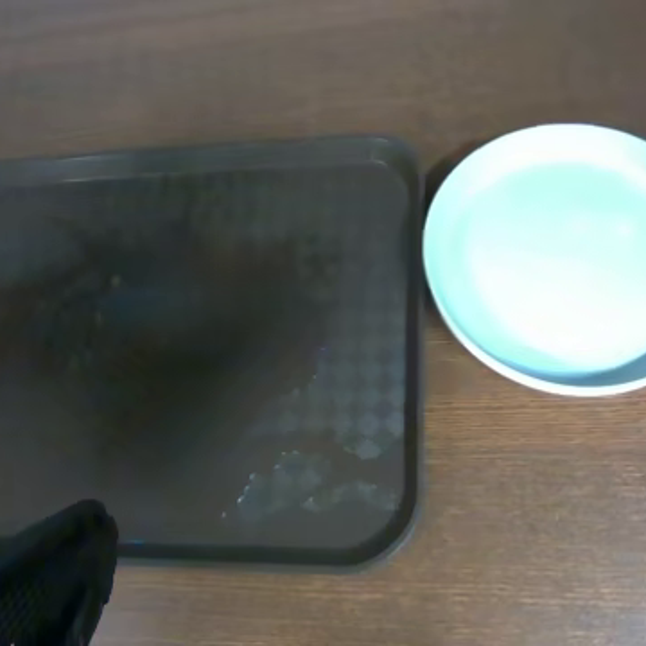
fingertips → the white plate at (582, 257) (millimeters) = 329
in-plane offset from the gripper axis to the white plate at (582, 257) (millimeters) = right by 127; down by 51
